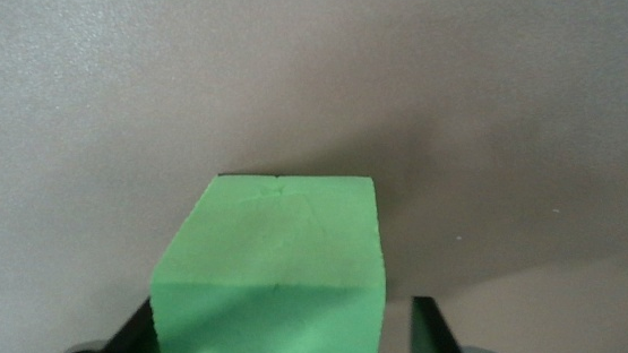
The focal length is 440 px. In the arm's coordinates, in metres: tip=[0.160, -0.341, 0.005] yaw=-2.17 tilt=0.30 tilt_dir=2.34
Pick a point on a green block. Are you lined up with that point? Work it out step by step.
Green block: at (273, 299)
Going straight down, the gripper lands at: (297, 291)
Gap right in the picture ≈ 0.003 m
Gap up in the picture ≈ 0.047 m
Picture right, in the arm's axes = (cos(yaw), sin(yaw)) = (cos(-2.17), sin(-2.17)) = (-0.564, -0.826)
Picture up, in the arm's axes = (-sin(yaw), cos(yaw)) = (0.826, -0.564)
Move = gap right * picture right + gap up * picture up = 0.003 * (-0.564, -0.826) + 0.047 * (0.826, -0.564) = (0.037, -0.029) m
Goal = tip + move = (0.160, -0.341) + (0.037, -0.029) = (0.197, -0.370) m
Distance to move = sqrt(0.037^2 + (-0.029)^2) = 0.047 m
Lined up (within 0.02 m)? 0.047 >= 0.02, so no
